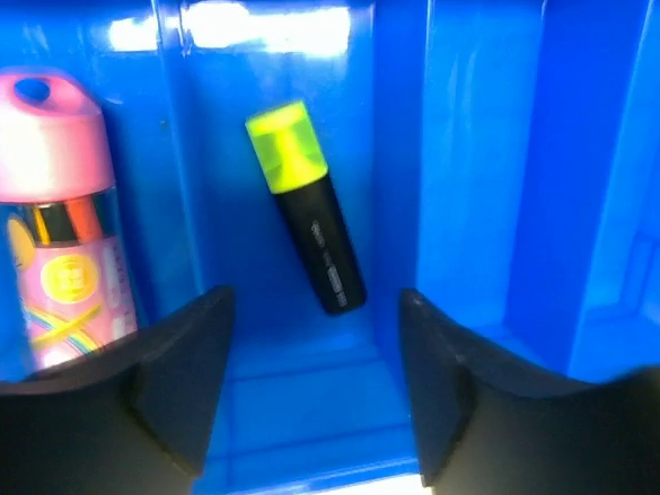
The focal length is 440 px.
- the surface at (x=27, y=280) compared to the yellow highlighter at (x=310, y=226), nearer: the surface at (x=27, y=280)
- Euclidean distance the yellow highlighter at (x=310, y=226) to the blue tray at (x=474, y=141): 9 cm
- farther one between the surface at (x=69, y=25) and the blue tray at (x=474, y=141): the blue tray at (x=474, y=141)
